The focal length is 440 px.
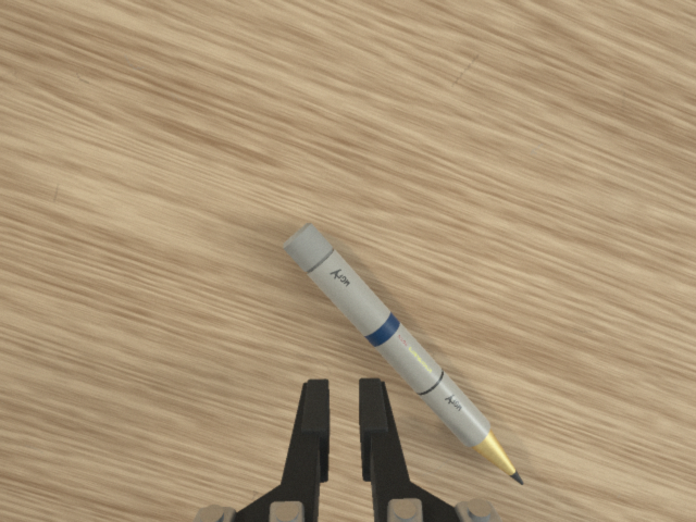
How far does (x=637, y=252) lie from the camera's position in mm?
149

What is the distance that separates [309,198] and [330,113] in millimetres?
27

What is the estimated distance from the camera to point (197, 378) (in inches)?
6.18

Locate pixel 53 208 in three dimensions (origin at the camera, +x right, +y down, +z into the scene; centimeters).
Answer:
(-9.6, -1.7, 14.4)

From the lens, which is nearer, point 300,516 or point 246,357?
point 300,516

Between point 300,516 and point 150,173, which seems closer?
point 300,516

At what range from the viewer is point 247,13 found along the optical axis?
5.22 inches

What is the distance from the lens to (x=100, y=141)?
14.0 centimetres

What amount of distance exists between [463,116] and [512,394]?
98 mm

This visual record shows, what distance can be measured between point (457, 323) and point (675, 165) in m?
0.09

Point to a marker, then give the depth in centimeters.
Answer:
(395,344), 14.2 centimeters

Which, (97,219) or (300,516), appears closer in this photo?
(300,516)

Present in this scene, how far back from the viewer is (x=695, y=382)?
158mm

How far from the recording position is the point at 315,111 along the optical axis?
0.455ft

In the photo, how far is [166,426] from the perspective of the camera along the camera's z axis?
161 millimetres

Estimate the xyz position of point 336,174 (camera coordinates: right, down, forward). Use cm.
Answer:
(-0.4, -2.8, 14.3)

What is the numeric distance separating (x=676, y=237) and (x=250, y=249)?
142 millimetres

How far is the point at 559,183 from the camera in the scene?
0.471 ft
